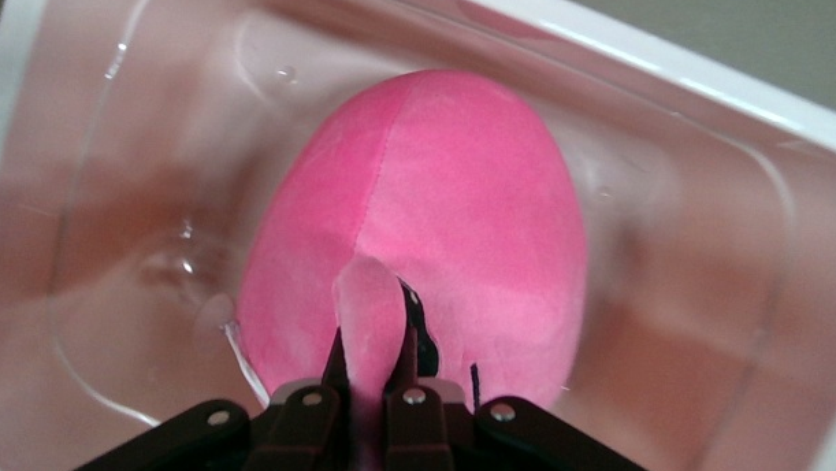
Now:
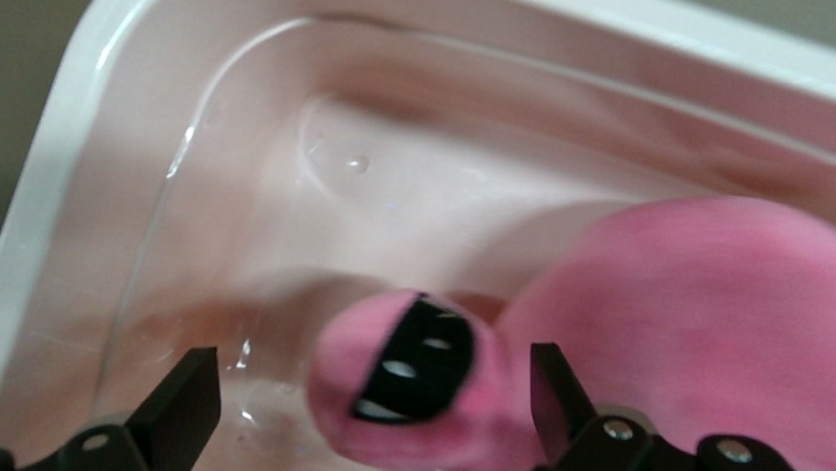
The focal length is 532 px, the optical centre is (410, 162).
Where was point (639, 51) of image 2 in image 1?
[441, 0]
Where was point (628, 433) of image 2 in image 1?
on the gripper
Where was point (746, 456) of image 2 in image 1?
on the gripper
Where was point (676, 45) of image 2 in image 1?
out of view
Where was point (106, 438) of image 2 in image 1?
on the gripper
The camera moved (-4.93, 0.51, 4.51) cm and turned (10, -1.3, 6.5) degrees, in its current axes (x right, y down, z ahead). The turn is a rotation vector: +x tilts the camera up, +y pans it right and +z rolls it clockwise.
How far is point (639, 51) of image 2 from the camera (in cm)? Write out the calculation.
Match in image 1: (441, 0)
Lens distortion: small
Corrected for the turn = (441, 0) rotated by (-10, 1.3, -6.5) degrees = (439, 94)
Shift in x = 439 - 639 = -200 px
Pixels from centre = 439 - 410 = 29 px
Depth = (focal length * move right - pixels from centre * move ahead) / shift = (532 * (-4.93) - 29 * 4.51) / (-200) = (-2622.76 - 130.79) / (-200) = -2753.55 / (-200) = 13.8 cm
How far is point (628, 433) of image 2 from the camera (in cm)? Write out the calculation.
Match in image 1: it moves with the camera, so can't triangulate
Estimated depth: about 10.2 cm
